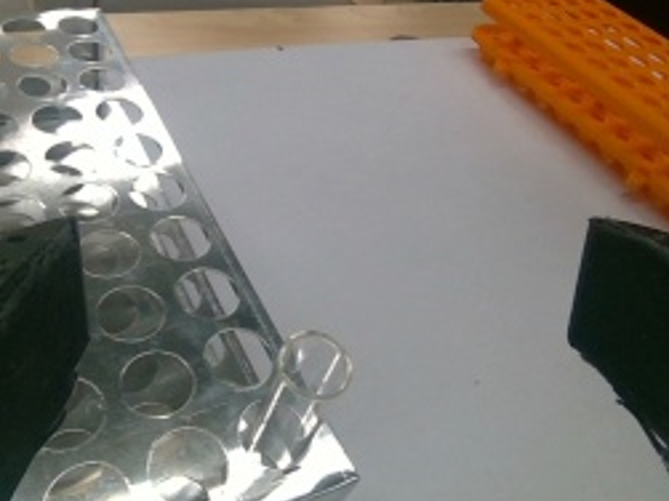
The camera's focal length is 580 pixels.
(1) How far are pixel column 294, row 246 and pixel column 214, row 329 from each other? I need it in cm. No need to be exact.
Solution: Measured in 3D, the distance from pixel column 294, row 246 to pixel column 214, row 329 is 14 cm.
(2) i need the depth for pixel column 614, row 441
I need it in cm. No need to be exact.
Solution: Relative to the camera, pixel column 614, row 441 sits at a depth of 27 cm.
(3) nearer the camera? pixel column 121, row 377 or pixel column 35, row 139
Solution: Comparing how far pixel column 121, row 377 and pixel column 35, row 139 are from the camera, the nearer is pixel column 121, row 377.
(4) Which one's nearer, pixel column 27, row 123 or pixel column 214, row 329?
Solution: Looking at pixel column 27, row 123 and pixel column 214, row 329, the camera sits closer to pixel column 214, row 329.
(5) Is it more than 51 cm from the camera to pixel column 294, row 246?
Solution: No
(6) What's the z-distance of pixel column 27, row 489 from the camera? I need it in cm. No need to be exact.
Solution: As far as I can tell, pixel column 27, row 489 is 12 cm from the camera.
